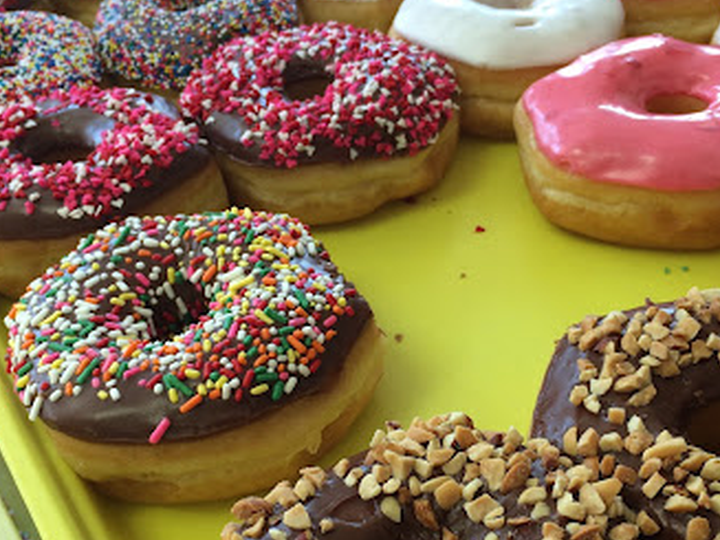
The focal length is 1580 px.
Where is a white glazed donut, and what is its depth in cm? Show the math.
Pixel: (505, 27)
Opposite edges: (395, 34), (622, 9)
Span in the image = √((622 - 395)² + (34 - 9)²) = 228 px
Real span ≈ 8.7 cm
Depth = focal length · real span / span in the image = 1580 · 8.7 / 228 = 60.3 cm
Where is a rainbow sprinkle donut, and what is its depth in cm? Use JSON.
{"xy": [194, 23], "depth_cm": 62.9}
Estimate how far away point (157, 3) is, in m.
0.65
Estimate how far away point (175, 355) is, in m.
0.48
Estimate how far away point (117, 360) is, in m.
0.48
